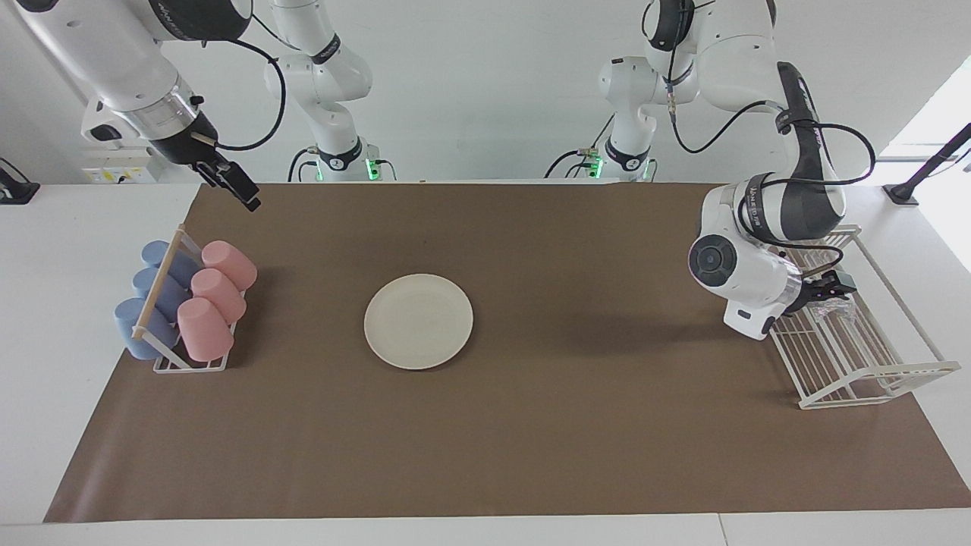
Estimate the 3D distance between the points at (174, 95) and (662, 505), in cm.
93.2
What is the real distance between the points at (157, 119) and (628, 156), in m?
1.093
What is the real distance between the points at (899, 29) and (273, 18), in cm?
198.8
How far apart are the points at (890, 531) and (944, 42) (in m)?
1.784
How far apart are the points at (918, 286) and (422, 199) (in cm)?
120.5
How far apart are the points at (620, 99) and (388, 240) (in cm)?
67.1
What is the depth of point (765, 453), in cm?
85.5
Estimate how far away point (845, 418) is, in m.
0.900
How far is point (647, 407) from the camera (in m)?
0.900
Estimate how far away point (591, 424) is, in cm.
88.0
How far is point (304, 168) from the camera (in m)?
1.414
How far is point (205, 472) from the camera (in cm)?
81.8
